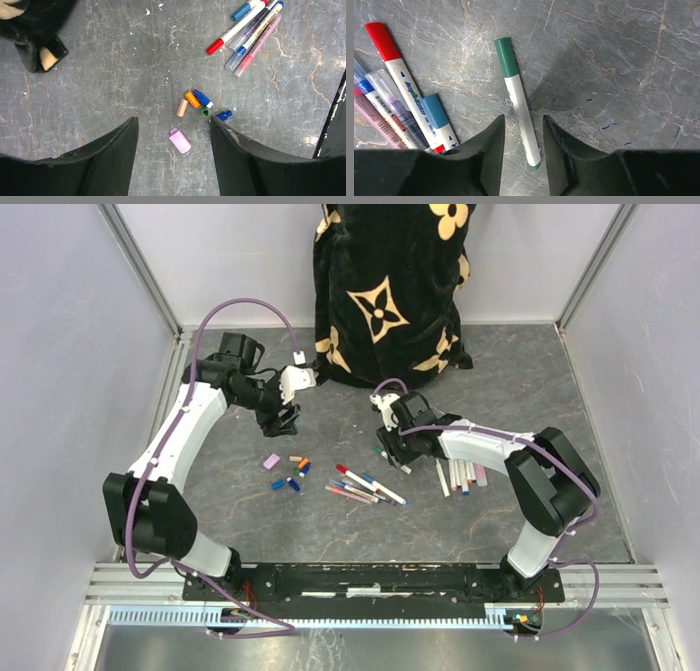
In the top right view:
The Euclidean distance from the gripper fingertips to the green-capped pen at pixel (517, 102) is 1.5 centimeters.
